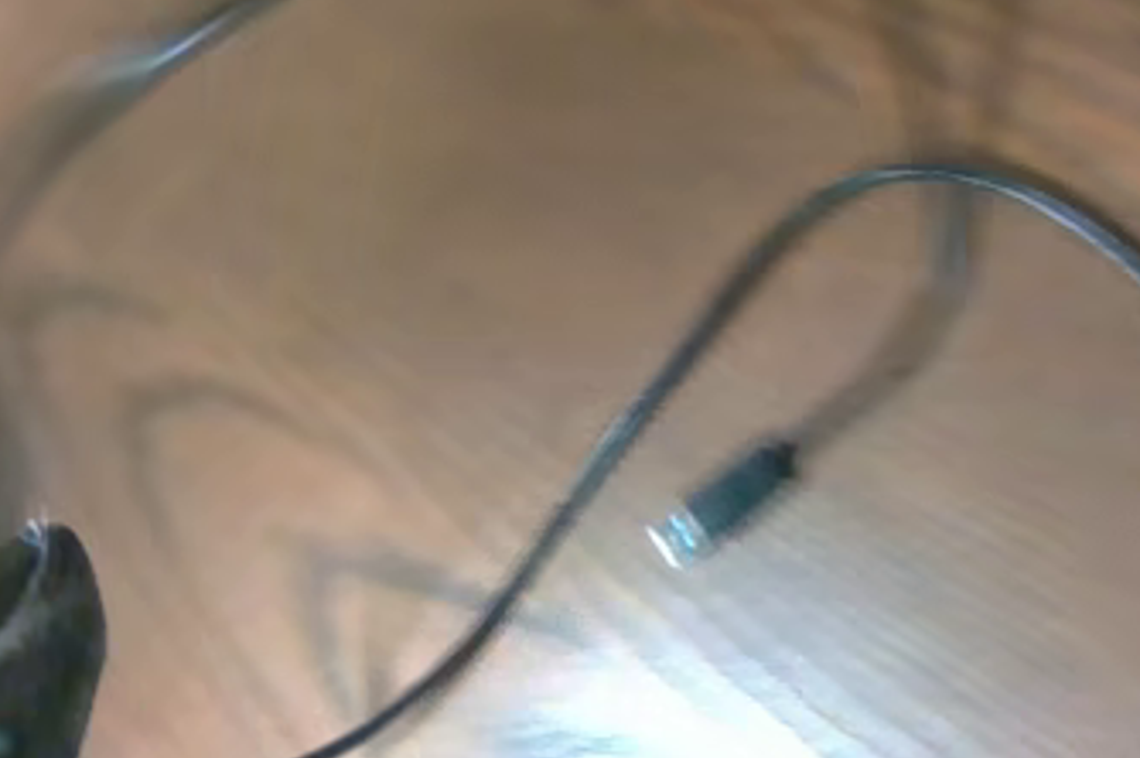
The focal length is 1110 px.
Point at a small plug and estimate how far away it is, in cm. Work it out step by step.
Pixel: (718, 510)
Endpoints: (662, 556), (794, 448)
Span in the image = √((794 - 662)² + (556 - 448)²) = 171 px
Physical span ≈ 5.0 cm
Distance = focal length × physical span / span in the image = 1110 × 5.0 / 171 = 32.5 cm
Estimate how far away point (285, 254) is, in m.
0.42
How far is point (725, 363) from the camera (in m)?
0.33
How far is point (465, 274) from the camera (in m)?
0.38
